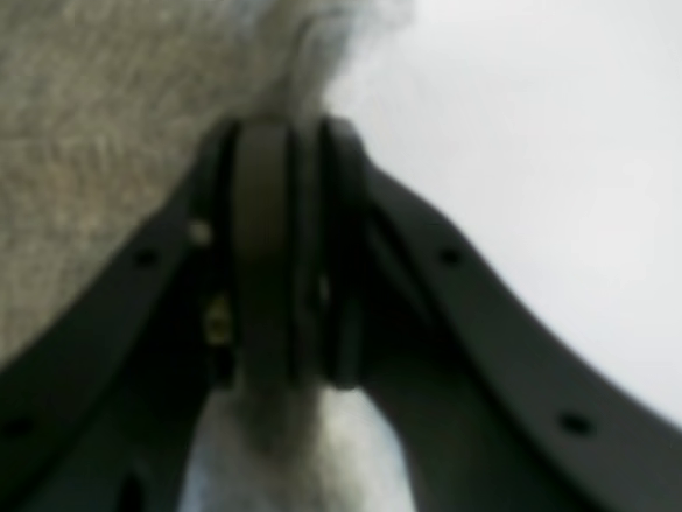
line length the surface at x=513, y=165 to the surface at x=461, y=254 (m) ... 0.044
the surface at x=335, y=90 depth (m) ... 0.110
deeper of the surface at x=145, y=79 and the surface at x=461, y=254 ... surface at x=145, y=79
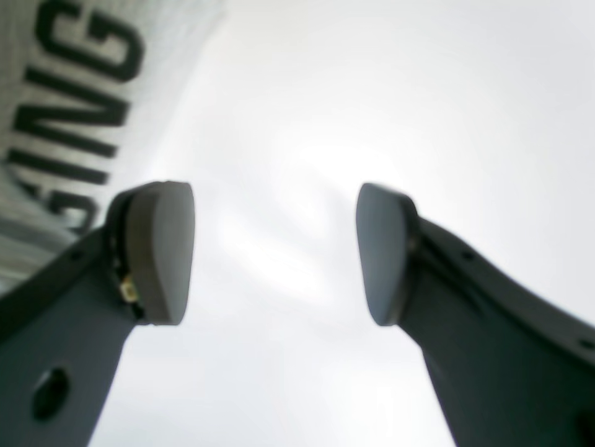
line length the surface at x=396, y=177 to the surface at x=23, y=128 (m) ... 0.164
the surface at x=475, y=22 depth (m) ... 0.178
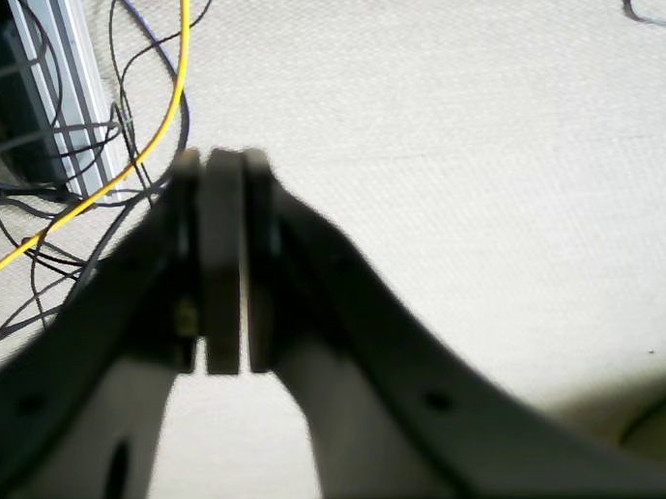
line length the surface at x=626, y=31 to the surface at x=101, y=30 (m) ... 0.646
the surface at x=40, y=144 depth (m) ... 0.596
